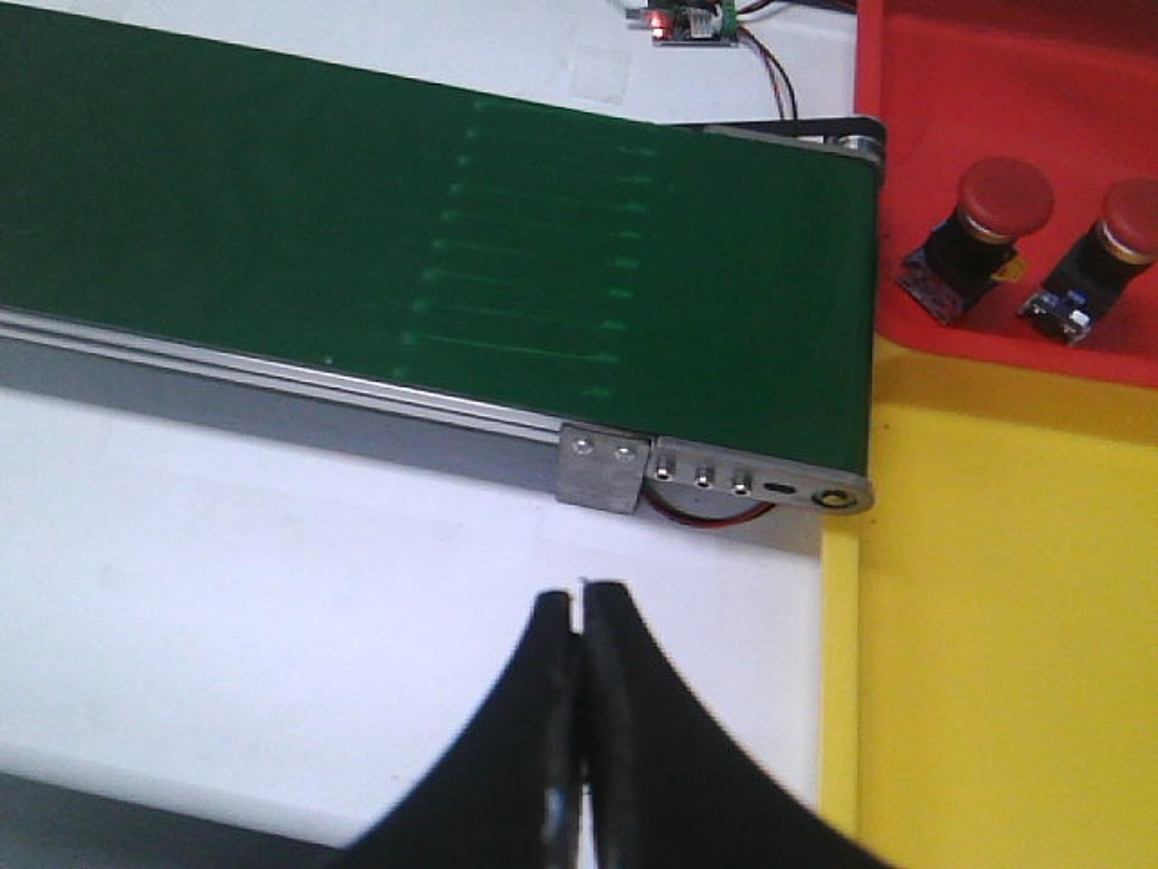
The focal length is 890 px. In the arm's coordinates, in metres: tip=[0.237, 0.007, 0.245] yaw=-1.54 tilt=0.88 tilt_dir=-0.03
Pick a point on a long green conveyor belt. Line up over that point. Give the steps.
Long green conveyor belt: at (453, 254)
Spot straight below the gripper: (552, 828)
Gap right in the picture ≈ -0.041 m
Gap up in the picture ≈ 0.197 m
Picture right, in the arm's axes = (cos(yaw), sin(yaw)) = (cos(-1.54), sin(-1.54)) = (0.031, -1.000)
Picture up, in the arm's axes = (-sin(yaw), cos(yaw)) = (1.000, 0.031)
Move = gap right × picture right + gap up × picture up = -0.041 × (0.031, -1.000) + 0.197 × (1.000, 0.031) = (0.196, 0.047) m
New position = tip + move = (0.237, 0.007) + (0.196, 0.047) = (0.433, 0.054) m
Length of the move = √(0.196² + 0.047²) = 0.202 m
Lined up to begin with (within 0.02 m)? 0.202 ≥ 0.02, so no
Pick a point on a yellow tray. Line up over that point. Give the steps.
Yellow tray: at (990, 616)
Spot straight below the gripper: (552, 828)
Gap right in the picture ≈ 0.177 m
Gap up in the picture ≈ 0.078 m
Picture right, in the arm's axes = (cos(yaw), sin(yaw)) = (cos(-1.54), sin(-1.54)) = (0.031, -1.000)
Picture up, in the arm's axes = (-sin(yaw), cos(yaw)) = (1.000, 0.031)
Move = gap right × picture right + gap up × picture up = 0.177 × (0.031, -1.000) + 0.078 × (1.000, 0.031) = (0.083, -0.175) m
New position = tip + move = (0.237, 0.007) + (0.083, -0.175) = (0.320, -0.168) m
Length of the move = √(0.083² + (-0.175)²) = 0.194 m
Lined up to begin with (within 0.02 m)? 0.194 ≥ 0.02, so no
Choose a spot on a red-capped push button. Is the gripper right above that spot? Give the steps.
Red-capped push button: at (1003, 190)
Spot straight below the gripper: (552, 828)
Gap right in the picture ≈ 0.180 m
Gap up in the picture ≈ 0.227 m
Picture right, in the arm's axes = (cos(yaw), sin(yaw)) = (cos(-1.54), sin(-1.54)) = (0.031, -1.000)
Picture up, in the arm's axes = (-sin(yaw), cos(yaw)) = (1.000, 0.031)
Move = gap right × picture right + gap up × picture up = 0.180 × (0.031, -1.000) + 0.227 × (1.000, 0.031) = (0.233, -0.173) m
New position = tip + move = (0.237, 0.007) + (0.233, -0.173) = (0.470, -0.166) m
Length of the move = √(0.233² + (-0.173)²) = 0.290 m
Lined up (within 0.02 m)? 0.290 ≥ 0.02, so no
